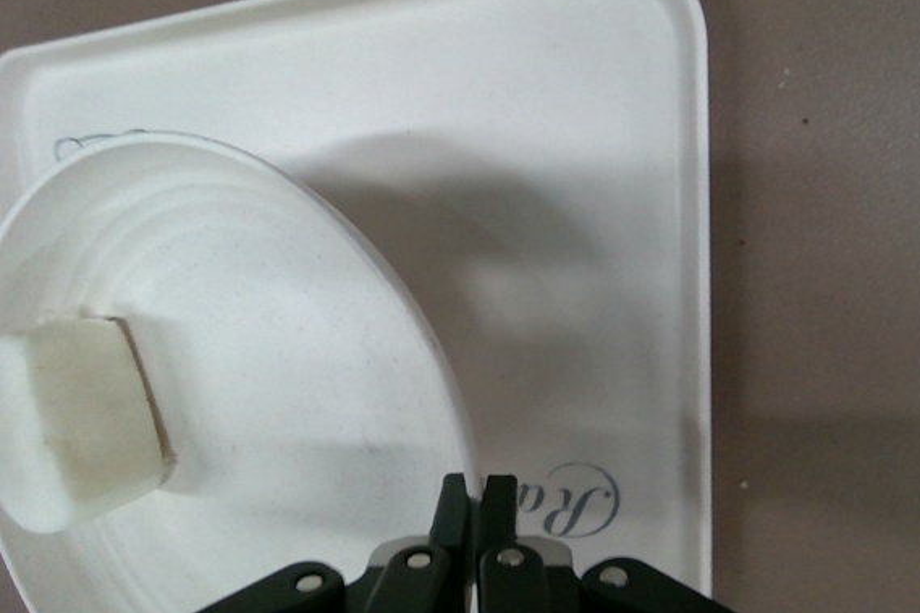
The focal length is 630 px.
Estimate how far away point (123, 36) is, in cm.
23.9
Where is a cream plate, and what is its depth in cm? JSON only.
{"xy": [293, 343], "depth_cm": 17.8}
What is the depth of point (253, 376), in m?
0.19
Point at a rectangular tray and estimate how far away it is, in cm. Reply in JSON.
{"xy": [568, 101], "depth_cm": 18.3}
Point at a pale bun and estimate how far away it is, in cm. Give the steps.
Location: (80, 416)
Opposite edges: (39, 326), (98, 516)
Size in the image = sqrt((98 - 39)^2 + (516 - 326)^2) = 199 px
Real size: about 5.7 cm
Distance = focal length * real size / size in the image = 630 * 5.7 / 199 = 18.0 cm
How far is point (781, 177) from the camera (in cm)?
16.8
